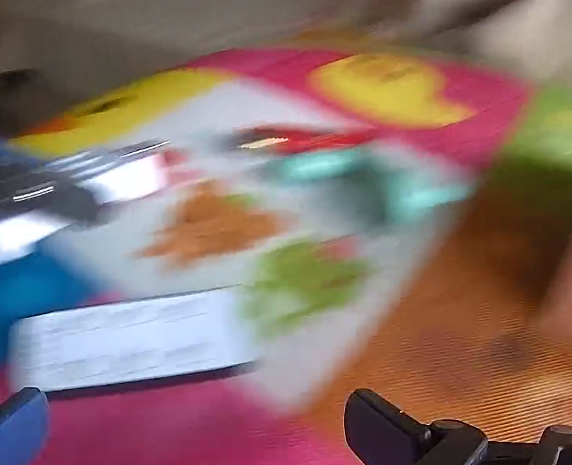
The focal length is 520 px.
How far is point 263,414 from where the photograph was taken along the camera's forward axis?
17.7 centimetres

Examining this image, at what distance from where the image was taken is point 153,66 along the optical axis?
814mm

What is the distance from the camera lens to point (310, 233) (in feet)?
0.848

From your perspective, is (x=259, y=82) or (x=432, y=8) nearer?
(x=259, y=82)

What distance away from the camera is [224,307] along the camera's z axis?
0.707 ft

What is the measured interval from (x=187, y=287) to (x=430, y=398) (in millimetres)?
112

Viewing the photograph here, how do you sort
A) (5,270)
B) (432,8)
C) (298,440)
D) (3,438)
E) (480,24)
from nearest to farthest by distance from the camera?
1. (3,438)
2. (298,440)
3. (5,270)
4. (480,24)
5. (432,8)

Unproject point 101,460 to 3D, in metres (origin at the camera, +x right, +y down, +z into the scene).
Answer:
(-0.060, 0.076, 0.155)

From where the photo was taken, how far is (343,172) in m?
0.294

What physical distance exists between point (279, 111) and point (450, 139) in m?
0.121

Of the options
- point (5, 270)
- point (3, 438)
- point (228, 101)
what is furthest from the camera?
point (228, 101)

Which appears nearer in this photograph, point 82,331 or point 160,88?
point 82,331

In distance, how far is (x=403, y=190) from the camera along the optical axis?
0.261 m

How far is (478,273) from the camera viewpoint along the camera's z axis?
0.245m

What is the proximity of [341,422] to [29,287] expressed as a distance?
0.147 m

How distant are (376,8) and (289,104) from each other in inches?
19.10

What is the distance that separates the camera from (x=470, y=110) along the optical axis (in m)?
0.395

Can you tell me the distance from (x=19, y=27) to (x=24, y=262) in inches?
41.93

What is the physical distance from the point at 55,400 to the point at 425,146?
0.895 feet

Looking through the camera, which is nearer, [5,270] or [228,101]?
[5,270]

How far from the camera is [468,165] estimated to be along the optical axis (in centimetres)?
32.6

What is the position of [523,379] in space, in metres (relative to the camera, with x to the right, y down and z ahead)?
(0.101, 0.058, 0.196)

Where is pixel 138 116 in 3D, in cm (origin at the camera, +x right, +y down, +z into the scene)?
(-9.9, -8.1, 34.2)
